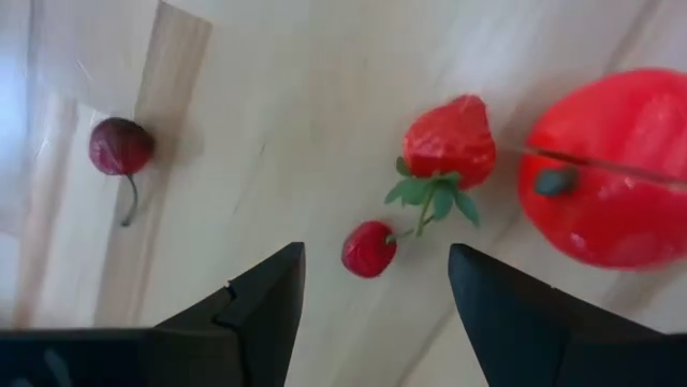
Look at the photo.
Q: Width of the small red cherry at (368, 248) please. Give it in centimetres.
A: That'd be about 2.1 centimetres.
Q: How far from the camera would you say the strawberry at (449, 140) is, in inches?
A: Looks like 4.4 inches.
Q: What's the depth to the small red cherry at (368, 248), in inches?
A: The small red cherry at (368, 248) sits about 5.6 inches away.
